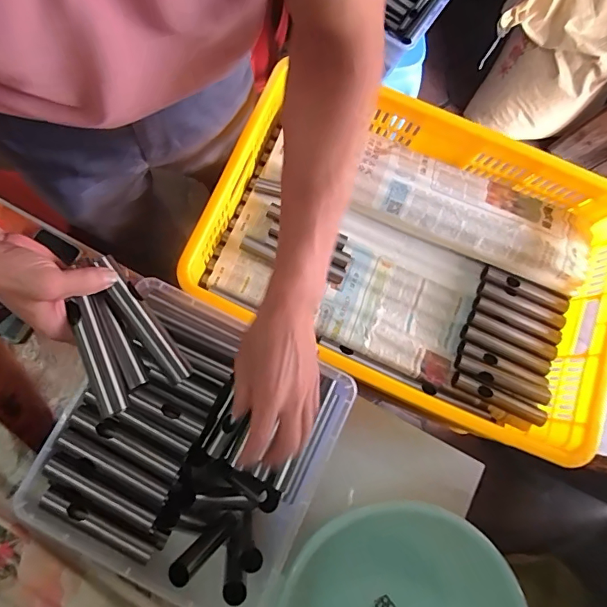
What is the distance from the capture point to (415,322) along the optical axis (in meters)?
0.741

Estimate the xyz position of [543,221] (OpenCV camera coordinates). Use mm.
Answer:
(394, -140, 767)

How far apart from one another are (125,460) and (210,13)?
1.543 ft

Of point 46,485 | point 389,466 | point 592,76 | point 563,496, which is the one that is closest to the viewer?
point 46,485

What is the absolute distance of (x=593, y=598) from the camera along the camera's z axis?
4.008ft

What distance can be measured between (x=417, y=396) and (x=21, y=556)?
50.2cm

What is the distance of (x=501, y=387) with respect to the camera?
720mm

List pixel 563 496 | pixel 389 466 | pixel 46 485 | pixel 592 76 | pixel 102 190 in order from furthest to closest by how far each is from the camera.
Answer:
pixel 563 496
pixel 592 76
pixel 389 466
pixel 102 190
pixel 46 485

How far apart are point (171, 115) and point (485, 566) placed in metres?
0.675

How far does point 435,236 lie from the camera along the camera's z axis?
749 mm

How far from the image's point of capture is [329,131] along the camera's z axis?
0.369 meters

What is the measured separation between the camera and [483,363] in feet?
2.368

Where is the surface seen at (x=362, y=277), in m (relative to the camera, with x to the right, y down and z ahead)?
(0.094, -0.047, 0.742)

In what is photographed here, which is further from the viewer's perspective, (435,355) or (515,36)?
(515,36)

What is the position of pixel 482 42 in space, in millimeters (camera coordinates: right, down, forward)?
(554, -818, 1379)

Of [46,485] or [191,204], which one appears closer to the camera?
[46,485]

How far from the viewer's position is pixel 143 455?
1.730 ft

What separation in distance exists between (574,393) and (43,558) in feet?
2.369

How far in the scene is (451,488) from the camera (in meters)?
0.707

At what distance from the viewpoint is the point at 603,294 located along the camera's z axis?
0.703 metres

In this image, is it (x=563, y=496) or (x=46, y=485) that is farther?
(x=563, y=496)

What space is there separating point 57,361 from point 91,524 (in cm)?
24.4

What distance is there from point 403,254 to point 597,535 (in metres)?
1.059
